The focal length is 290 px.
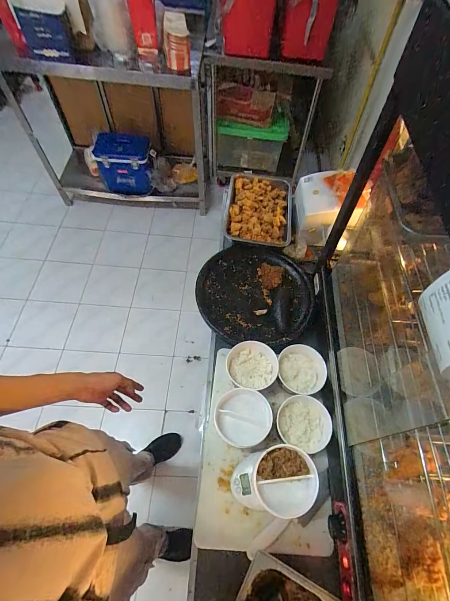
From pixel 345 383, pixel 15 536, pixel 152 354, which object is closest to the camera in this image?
pixel 15 536

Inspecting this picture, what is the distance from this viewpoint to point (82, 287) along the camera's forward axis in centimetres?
191.6

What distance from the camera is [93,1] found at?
1.548 meters

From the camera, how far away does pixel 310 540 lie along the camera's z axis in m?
0.548

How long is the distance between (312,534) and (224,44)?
2.095 m

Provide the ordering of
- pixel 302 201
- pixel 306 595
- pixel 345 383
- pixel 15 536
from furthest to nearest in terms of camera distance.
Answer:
pixel 302 201 → pixel 345 383 → pixel 306 595 → pixel 15 536

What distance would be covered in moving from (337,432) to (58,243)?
86.10 inches

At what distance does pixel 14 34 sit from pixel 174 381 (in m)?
1.779

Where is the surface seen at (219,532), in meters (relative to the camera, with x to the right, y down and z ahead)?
(-0.011, 0.487, 0.557)

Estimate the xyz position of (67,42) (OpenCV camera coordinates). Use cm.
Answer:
(-68.6, -112.5, 146.6)

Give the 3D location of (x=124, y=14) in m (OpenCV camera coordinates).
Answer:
(-0.482, -1.391, 1.627)

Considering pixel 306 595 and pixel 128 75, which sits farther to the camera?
pixel 128 75

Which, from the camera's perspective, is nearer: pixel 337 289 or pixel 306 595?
pixel 306 595

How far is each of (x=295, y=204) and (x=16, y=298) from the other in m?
1.783

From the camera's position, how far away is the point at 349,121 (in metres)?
1.973

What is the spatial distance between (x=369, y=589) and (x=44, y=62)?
2232 millimetres

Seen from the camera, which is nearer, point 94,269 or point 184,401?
point 184,401

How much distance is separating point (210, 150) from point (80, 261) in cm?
121.2

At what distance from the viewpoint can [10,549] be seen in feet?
0.836

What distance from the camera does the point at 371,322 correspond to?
696 millimetres

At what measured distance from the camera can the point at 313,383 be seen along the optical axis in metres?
0.690

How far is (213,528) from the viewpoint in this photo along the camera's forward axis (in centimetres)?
56.1

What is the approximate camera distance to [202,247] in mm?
2095
